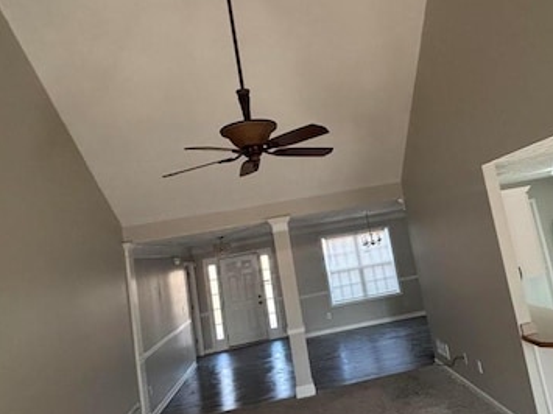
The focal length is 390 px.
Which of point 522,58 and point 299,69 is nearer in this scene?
point 522,58

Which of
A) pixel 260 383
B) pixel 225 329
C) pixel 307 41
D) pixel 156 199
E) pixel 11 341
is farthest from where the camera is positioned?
pixel 225 329

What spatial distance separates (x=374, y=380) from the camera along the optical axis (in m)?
5.09

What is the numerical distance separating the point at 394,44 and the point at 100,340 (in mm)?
4039

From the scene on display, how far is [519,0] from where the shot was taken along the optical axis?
2075 mm

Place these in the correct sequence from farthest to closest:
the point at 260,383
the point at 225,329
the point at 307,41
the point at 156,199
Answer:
the point at 225,329 > the point at 260,383 > the point at 156,199 > the point at 307,41

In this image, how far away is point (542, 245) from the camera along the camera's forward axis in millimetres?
5360

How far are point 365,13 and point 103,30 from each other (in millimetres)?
2164

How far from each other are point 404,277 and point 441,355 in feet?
12.9

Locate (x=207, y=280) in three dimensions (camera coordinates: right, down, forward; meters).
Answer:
(-1.45, 1.65, 9.28)

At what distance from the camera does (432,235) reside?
4442 millimetres

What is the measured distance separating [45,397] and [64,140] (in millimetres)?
2160

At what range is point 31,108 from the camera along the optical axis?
3400 millimetres

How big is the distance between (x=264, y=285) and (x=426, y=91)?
6514 millimetres

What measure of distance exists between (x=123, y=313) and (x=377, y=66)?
3.97 m

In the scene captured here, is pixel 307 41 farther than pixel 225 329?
No

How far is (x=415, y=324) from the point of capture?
795 cm

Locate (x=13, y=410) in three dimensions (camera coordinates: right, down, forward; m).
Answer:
(-1.62, 1.27, 2.77)

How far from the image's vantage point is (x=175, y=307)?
7.32m

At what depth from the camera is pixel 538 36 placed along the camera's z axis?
205cm

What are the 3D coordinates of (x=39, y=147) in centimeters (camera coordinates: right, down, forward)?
(-192, -51, 349)

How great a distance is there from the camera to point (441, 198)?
3971 mm

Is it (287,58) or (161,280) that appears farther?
(161,280)
